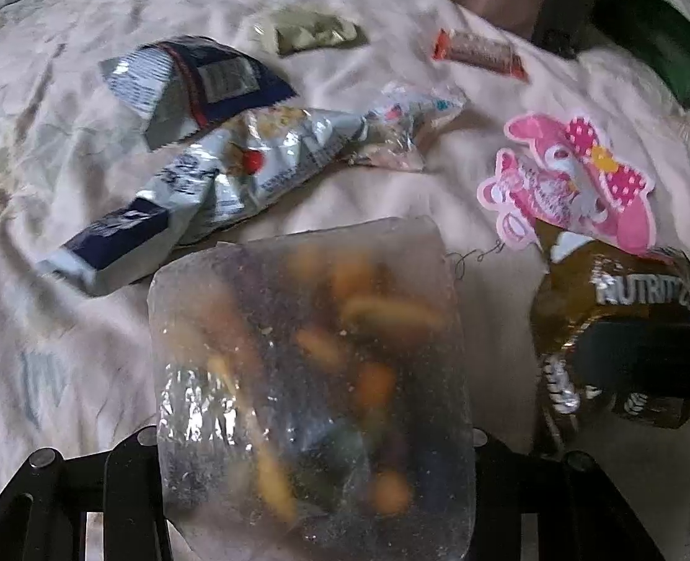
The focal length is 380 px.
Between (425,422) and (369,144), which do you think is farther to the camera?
(369,144)

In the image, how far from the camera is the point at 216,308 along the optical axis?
0.230ft

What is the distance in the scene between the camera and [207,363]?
0.215 feet

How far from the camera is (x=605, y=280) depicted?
7.8 cm

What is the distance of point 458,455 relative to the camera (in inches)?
2.54

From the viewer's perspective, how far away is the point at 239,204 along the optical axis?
5.72 inches

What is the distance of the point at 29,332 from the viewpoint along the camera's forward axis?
12.3cm

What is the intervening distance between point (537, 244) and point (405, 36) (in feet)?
0.521

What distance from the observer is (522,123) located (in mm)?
185

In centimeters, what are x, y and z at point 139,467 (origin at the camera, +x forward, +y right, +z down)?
(6.2, -4.0, 3.8)

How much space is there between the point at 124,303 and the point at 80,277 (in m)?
0.030

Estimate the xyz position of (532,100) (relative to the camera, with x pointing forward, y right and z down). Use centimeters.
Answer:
(19.4, 11.7, -10.7)

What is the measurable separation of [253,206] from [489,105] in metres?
0.147

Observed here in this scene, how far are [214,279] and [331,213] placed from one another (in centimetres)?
9.1

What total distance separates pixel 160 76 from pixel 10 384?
0.161 m

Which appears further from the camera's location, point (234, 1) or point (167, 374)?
point (234, 1)

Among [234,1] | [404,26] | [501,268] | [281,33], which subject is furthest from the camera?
[234,1]

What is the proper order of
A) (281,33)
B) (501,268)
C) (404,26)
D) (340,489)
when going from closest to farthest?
1. (340,489)
2. (501,268)
3. (281,33)
4. (404,26)

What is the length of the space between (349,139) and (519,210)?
0.081m

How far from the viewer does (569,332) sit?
8.3 cm

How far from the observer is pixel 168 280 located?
7.7 cm

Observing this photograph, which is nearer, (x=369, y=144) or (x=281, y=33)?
(x=369, y=144)

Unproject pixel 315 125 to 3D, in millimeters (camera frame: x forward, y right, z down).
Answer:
(147, -11, -63)
